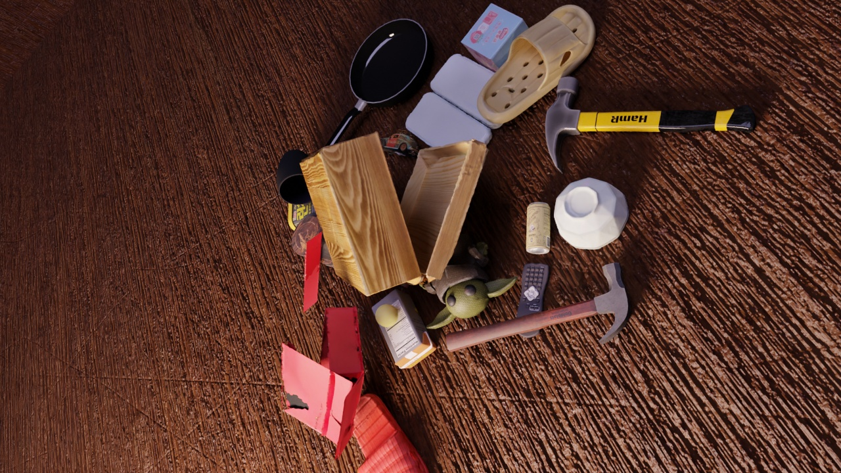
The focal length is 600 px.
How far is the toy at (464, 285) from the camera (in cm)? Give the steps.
Endpoints: (426, 327), (516, 278)
Physical size ≈ 17.6 cm
Size in pixels = sqrt((516 - 426)^2 + (327 - 278)^2) = 102 px
Depth = focal length * physical size / size in pixels = 600 * 17.6 / 102 = 103.5 cm
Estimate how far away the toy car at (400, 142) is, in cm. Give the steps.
Endpoints: (380, 140), (418, 145)
Physical size ≈ 7.8 cm
Size in pixels = sqrt((418 - 380)^2 + (145 - 140)^2) = 38 px
Depth = focal length * physical size / size in pixels = 600 * 7.8 / 38 = 123.2 cm
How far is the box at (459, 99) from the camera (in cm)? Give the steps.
Endpoints: (483, 66), (430, 146)
Physical size ≈ 18.8 cm
Size in pixels = sqrt((483 - 430)^2 + (146 - 66)^2) = 96 px
Depth = focal length * physical size / size in pixels = 600 * 18.8 / 96 = 117.5 cm
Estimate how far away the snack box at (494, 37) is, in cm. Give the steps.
Endpoints: (515, 14), (479, 62)
Physical size ≈ 11.5 cm
Size in pixels = sqrt((515 - 479)^2 + (62 - 14)^2) = 60 px
Depth = focal length * physical size / size in pixels = 600 * 11.5 / 60 = 115.0 cm
